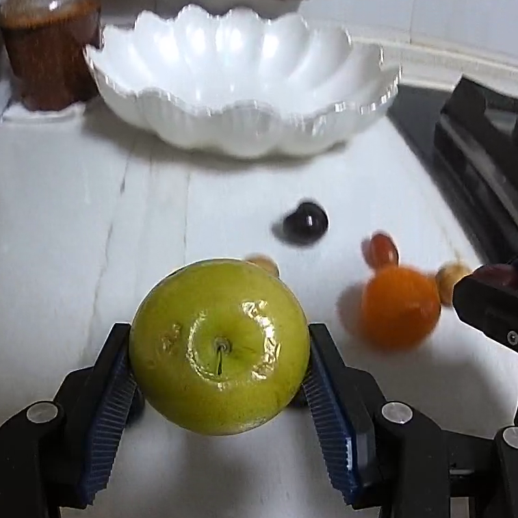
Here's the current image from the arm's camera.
Estimate how far from the lens the white scalloped bowl located at [243, 86] is.
0.430 m
I need the width of the green apple-like fruit located at [221, 342].
0.044 m
Please tell me the depth of the green apple-like fruit located at [221, 342] as seen from the camera.
0.093 m
